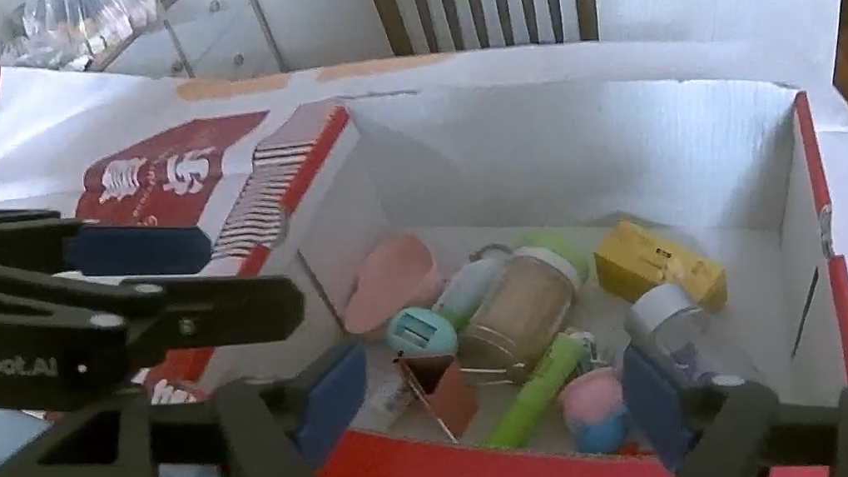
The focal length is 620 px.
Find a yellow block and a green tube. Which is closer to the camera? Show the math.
Yellow block: at (632, 257), depth ≈ 34.6 cm
Green tube: at (567, 351), depth ≈ 30.3 cm
Compare the depths: 30.3 < 34.6
Closer: green tube
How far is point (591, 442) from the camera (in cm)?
27.9
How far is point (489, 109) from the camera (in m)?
0.369
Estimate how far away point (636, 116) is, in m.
0.349
